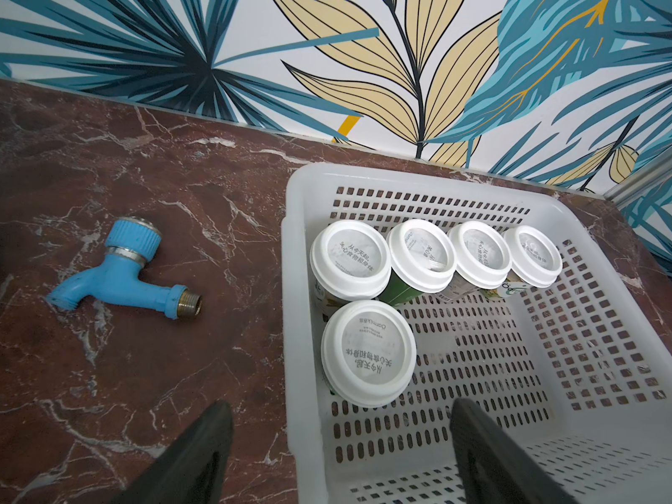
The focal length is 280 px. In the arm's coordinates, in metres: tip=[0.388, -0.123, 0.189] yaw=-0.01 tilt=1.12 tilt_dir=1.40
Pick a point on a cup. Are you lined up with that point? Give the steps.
Cup: pixel (368, 337)
Going straight down, the gripper lands at: (298, 431)
Offset right in the picture ≈ 0.053 m
Offset up in the picture ≈ 0.062 m
Picture right, in the arm's axes = (cos(yaw), sin(yaw)) = (cos(-0.01), sin(-0.01)) = (1.000, -0.010)
Picture up, in the arm's axes = (-sin(yaw), cos(yaw)) = (0.010, 1.000)
Move = offset right × picture right + offset up × picture up = 0.053 × (1.000, -0.010) + 0.062 × (0.010, 1.000) = (0.054, 0.061) m
Target = tip + move = (0.388, -0.123) + (0.054, 0.061) = (0.442, -0.062) m
Distance to move = √(0.054² + 0.061²) = 0.081 m
Lined up (within 0.02 m)? 0.081 ≥ 0.02, so no
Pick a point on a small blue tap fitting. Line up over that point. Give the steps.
Small blue tap fitting: pixel (110, 282)
Going straight down, the gripper lands at: (298, 431)
Offset right in the picture ≈ -0.149 m
Offset up in the picture ≈ 0.102 m
Picture right, in the arm's axes = (cos(yaw), sin(yaw)) = (cos(-0.01), sin(-0.01)) = (1.000, -0.010)
Picture up, in the arm's axes = (-sin(yaw), cos(yaw)) = (0.010, 1.000)
Move = offset right × picture right + offset up × picture up = -0.149 × (1.000, -0.010) + 0.102 × (0.010, 1.000) = (-0.148, 0.103) m
Target = tip + move = (0.388, -0.123) + (-0.148, 0.103) = (0.240, -0.020) m
Distance to move = √((-0.148)² + 0.103²) = 0.180 m
Lined up already (within 0.02 m)? 0.180 ≥ 0.02, so no
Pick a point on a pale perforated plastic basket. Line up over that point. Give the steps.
Pale perforated plastic basket: pixel (558, 355)
Going straight down, the gripper lands at: (298, 431)
Offset right in the picture ≈ 0.311 m
Offset up in the picture ≈ 0.084 m
Picture right, in the arm's axes = (cos(yaw), sin(yaw)) = (cos(-0.01), sin(-0.01)) = (1.000, -0.010)
Picture up, in the arm's axes = (-sin(yaw), cos(yaw)) = (0.010, 1.000)
Move = offset right × picture right + offset up × picture up = 0.311 × (1.000, -0.010) + 0.084 × (0.010, 1.000) = (0.312, 0.081) m
Target = tip + move = (0.388, -0.123) + (0.312, 0.081) = (0.700, -0.042) m
Distance to move = √(0.312² + 0.081²) = 0.322 m
Lined up already (within 0.02 m)? 0.322 ≥ 0.02, so no
